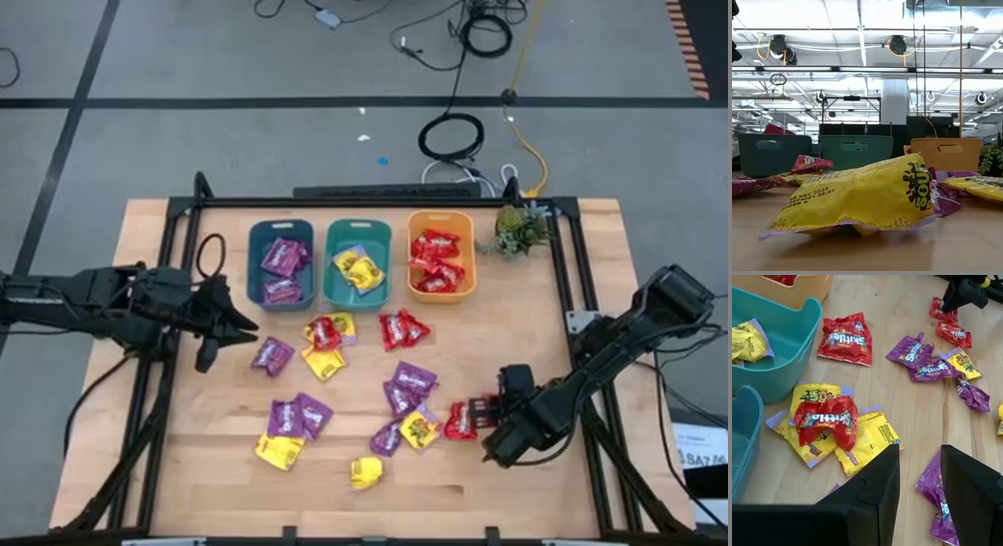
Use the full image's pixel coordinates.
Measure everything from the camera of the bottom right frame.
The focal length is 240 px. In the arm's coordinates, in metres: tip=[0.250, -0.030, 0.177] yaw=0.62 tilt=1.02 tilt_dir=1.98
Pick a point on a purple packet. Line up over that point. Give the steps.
Purple packet: at (933, 493)
Going straight down, the gripper lands at: (854, 533)
Offset right in the image ≈ 0.088 m
Offset up in the image ≈ 0.047 m
Image right, in the arm's axes = (cos(yaw), sin(yaw)) = (cos(0.62), sin(0.62)) = (0.814, 0.581)
Image up, in the arm's axes = (-sin(yaw), cos(yaw)) = (-0.581, 0.814)
Move = offset right · image right + offset up · image up = 0.088 · (0.814, 0.581) + 0.047 · (-0.581, 0.814) = (0.044, 0.089) m
New position = tip + move = (0.250, -0.030) + (0.044, 0.089) = (0.294, 0.059) m
Length of the move = √(0.044² + 0.089²) = 0.099 m
Lined up before the move (within 0.02 m)? 0.099 ≥ 0.02, so no
